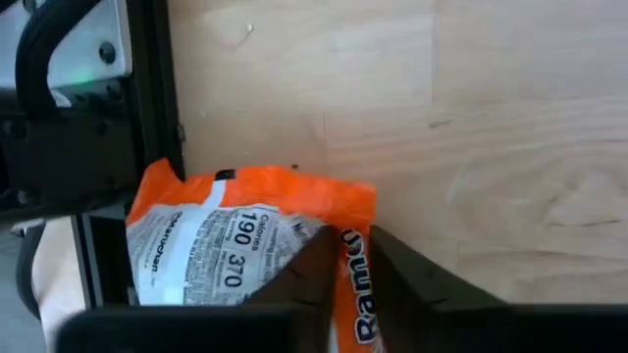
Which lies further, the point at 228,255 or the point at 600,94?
the point at 228,255

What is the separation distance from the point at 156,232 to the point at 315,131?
0.08 meters

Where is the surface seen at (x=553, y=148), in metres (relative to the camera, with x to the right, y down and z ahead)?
(0.074, -0.010, 0.098)

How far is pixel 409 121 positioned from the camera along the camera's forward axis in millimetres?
118

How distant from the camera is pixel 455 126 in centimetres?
11.1

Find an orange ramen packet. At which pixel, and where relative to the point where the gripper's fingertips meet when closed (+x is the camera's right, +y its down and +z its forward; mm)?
(227,256), offset (-44, 10, 10)

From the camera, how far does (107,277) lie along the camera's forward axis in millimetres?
164

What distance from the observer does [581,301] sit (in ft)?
0.33

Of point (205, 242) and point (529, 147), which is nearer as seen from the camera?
point (529, 147)

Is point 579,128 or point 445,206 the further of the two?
point 445,206

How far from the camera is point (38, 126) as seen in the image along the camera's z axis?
100 millimetres

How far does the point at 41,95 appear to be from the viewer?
0.10m

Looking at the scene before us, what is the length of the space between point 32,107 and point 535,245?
0.17 m

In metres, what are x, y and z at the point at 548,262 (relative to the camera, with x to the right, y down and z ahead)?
(0.077, 0.027, 0.104)

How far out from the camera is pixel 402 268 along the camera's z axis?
7.3cm

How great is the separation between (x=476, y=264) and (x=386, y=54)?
8.4 cm

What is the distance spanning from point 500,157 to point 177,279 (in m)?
0.12

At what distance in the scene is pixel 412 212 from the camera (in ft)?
0.41
